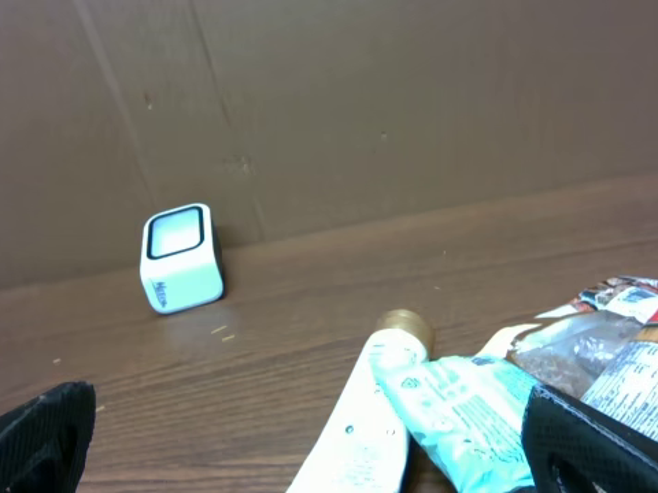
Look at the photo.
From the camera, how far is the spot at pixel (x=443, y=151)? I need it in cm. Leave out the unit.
59.7
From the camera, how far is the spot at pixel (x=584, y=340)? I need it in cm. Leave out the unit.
31.9
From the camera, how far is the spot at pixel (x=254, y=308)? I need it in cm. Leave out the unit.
49.7
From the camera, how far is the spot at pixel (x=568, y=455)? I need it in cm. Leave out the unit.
8.1
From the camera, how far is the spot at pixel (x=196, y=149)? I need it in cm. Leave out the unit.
61.2
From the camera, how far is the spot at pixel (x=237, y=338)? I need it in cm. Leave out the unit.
45.2
